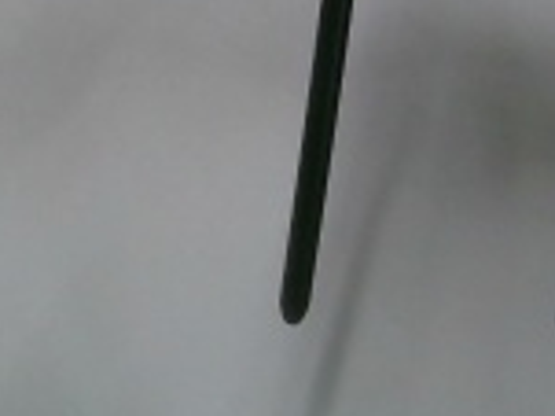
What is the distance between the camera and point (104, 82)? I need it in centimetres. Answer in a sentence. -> Point (104, 82) appears at a camera distance of 30.8 cm.
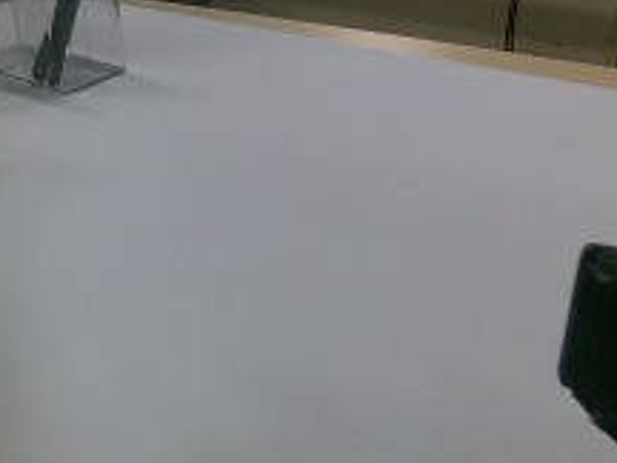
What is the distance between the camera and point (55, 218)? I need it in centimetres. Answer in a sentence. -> Point (55, 218) appears at a camera distance of 27.5 cm.
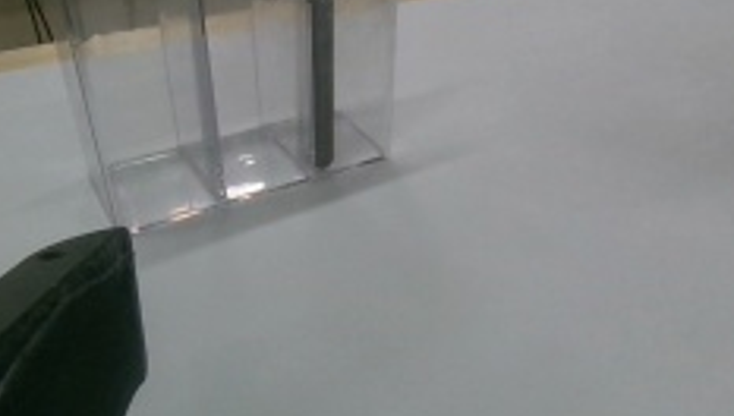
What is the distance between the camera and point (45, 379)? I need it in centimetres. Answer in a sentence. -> Point (45, 379) appears at a camera distance of 6.8 cm.
